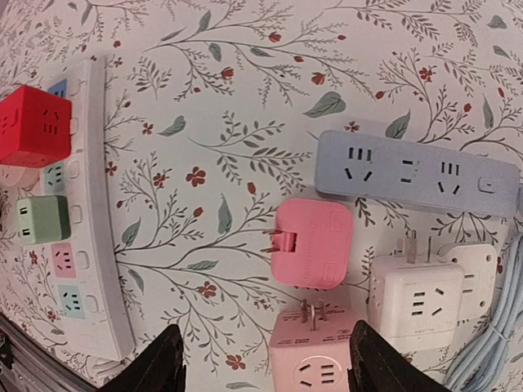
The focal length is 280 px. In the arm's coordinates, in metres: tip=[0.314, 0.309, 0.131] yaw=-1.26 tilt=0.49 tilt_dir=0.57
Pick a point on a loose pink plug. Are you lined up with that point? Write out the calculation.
Loose pink plug: pixel (312, 243)
Going straight down, the gripper lands at: (285, 272)
Offset right in the picture ≈ 0.021 m
Offset up in the picture ≈ 0.022 m
Picture right, in the arm's axes = (cos(yaw), sin(yaw)) = (cos(-1.26), sin(-1.26)) = (0.306, -0.952)
Picture up, in the arm's axes = (-sin(yaw), cos(yaw)) = (0.952, 0.306)
Move = offset right × picture right + offset up × picture up = 0.021 × (0.306, -0.952) + 0.022 × (0.952, 0.306) = (0.027, -0.013) m
Target = tip + move = (0.314, 0.309) + (0.027, -0.013) = (0.341, 0.296) m
Distance to move = √(0.027² + (-0.013)²) = 0.030 m
Lined up (within 0.02 m)? 0.030 ≥ 0.02, so no
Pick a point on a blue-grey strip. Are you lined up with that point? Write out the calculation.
Blue-grey strip: pixel (417, 173)
Going straight down, the gripper lands at: (285, 272)
Offset right in the picture ≈ 0.095 m
Offset up in the picture ≈ 0.068 m
Picture right, in the arm's axes = (cos(yaw), sin(yaw)) = (cos(-1.26), sin(-1.26)) = (0.306, -0.952)
Picture up, in the arm's axes = (-sin(yaw), cos(yaw)) = (0.952, 0.306)
Move = offset right × picture right + offset up × picture up = 0.095 × (0.306, -0.952) + 0.068 × (0.952, 0.306) = (0.094, -0.070) m
Target = tip + move = (0.314, 0.309) + (0.094, -0.070) = (0.408, 0.239) m
Distance to move = √(0.094² + (-0.070)²) = 0.117 m
Lined up (within 0.02 m)? 0.117 ≥ 0.02, so no
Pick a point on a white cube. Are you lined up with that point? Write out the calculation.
White cube: pixel (416, 301)
Going straight down, the gripper lands at: (285, 272)
Offset right in the picture ≈ 0.084 m
Offset up in the picture ≈ -0.012 m
Picture right, in the arm's axes = (cos(yaw), sin(yaw)) = (cos(-1.26), sin(-1.26)) = (0.306, -0.952)
Picture up, in the arm's axes = (-sin(yaw), cos(yaw)) = (0.952, 0.306)
Move = offset right × picture right + offset up × picture up = 0.084 × (0.306, -0.952) + (-0.012) × (0.952, 0.306) = (0.014, -0.084) m
Target = tip + move = (0.314, 0.309) + (0.014, -0.084) = (0.328, 0.225) m
Distance to move = √(0.014² + (-0.084)²) = 0.085 m
Lined up (within 0.02 m)? 0.085 ≥ 0.02, so no
